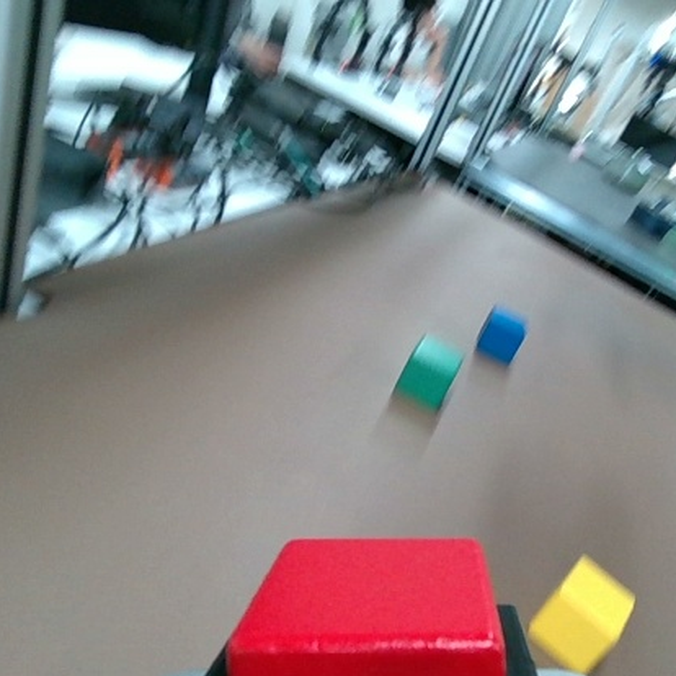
Q1. From the viewpoint of someone looking back toward the camera, is the block at (x=366, y=652) right of the blue cube at (x=503, y=333)?
A1. Yes

Q2. If you scanned the image starting at its left edge, which would you reach last, the block at (x=366, y=652) or the blue cube at (x=503, y=333)?
A2. The blue cube

Q3. Suppose a cable pulls the block at (x=366, y=652) and the blue cube at (x=503, y=333) toward the lens at the same speed. Does the blue cube at (x=503, y=333) arrive first?
A3. No

